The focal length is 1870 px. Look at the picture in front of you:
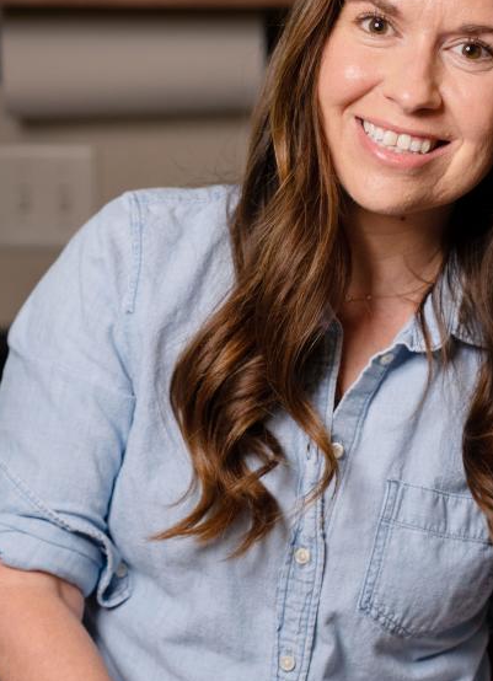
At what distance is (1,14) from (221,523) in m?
1.41

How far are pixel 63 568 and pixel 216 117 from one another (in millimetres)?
1393

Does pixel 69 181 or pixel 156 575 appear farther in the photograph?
pixel 69 181

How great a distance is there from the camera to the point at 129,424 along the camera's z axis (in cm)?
140

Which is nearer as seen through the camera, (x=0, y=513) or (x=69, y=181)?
(x=0, y=513)

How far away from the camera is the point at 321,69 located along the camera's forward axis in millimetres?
1378

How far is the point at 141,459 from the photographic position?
1390mm

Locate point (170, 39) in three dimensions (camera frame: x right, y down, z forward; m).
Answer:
(-0.10, -0.39, 2.47)

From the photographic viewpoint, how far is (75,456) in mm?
1373

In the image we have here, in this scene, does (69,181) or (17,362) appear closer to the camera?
(17,362)

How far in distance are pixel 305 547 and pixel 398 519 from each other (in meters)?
0.07

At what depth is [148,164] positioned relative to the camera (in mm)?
2685

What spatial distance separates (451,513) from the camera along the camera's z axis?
1399 millimetres

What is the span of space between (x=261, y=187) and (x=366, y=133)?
0.12 metres

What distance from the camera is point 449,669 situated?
56.0 inches

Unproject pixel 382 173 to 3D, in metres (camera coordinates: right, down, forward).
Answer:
(0.10, -0.12, 1.34)

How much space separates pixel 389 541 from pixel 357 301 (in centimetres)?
19

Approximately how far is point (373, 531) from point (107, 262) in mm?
282

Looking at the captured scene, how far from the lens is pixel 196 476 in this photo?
4.49 feet

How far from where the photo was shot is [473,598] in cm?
142

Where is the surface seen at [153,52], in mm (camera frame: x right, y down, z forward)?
(-123, -378, 2480)
